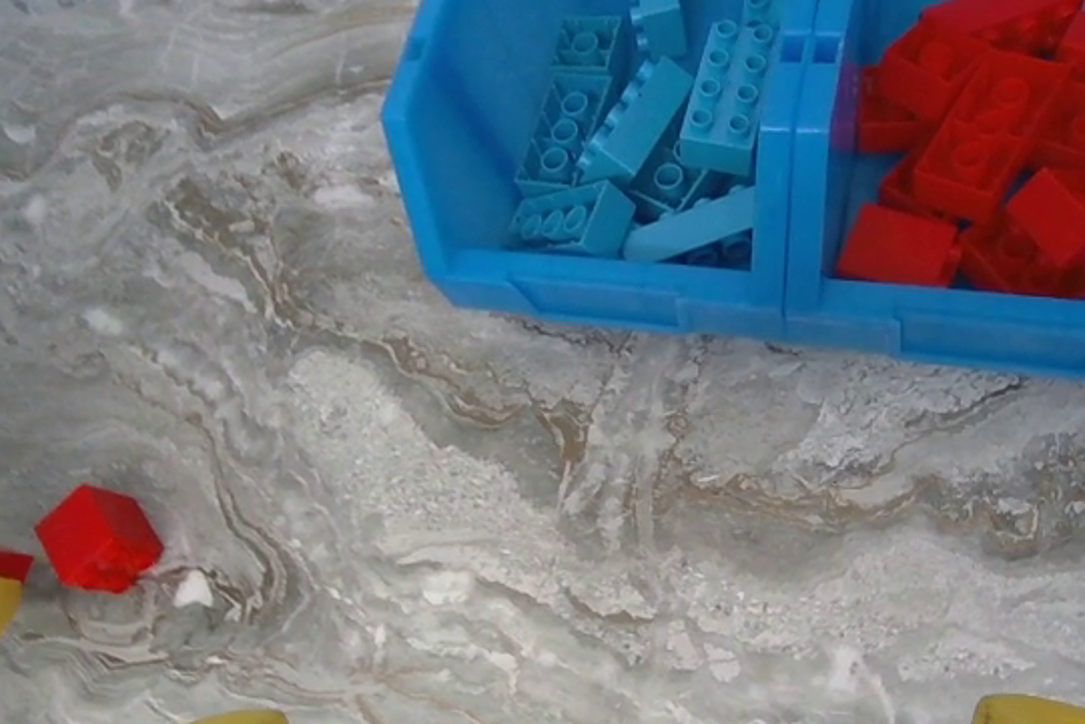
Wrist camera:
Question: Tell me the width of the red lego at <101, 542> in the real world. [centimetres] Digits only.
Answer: 4.8

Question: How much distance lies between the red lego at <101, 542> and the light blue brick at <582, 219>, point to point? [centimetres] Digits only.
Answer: 26.6

